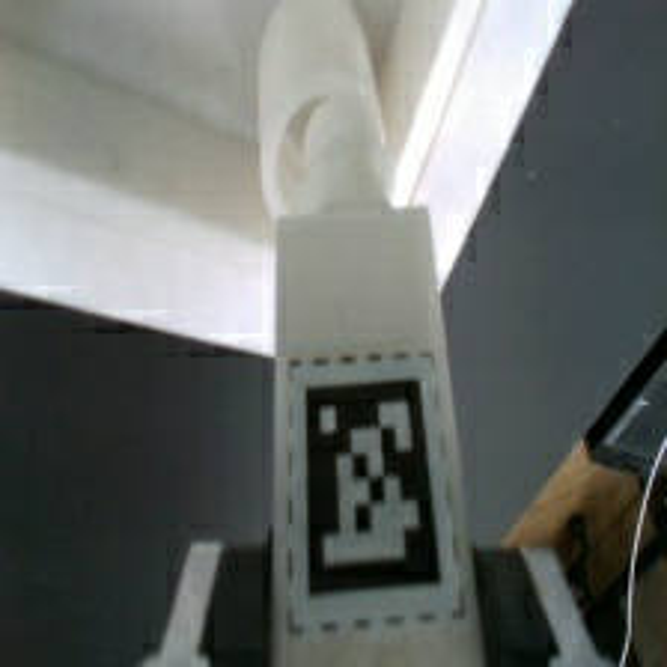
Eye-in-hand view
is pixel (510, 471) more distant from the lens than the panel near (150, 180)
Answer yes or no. Yes.
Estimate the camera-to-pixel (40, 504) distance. Around 21.8 cm.
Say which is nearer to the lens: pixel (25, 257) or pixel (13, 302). Pretty sure it's pixel (25, 257).
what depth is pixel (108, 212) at I'd estimate 12.1 cm.
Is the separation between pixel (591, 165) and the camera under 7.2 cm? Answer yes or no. No.
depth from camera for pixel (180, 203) About 12.4 cm.
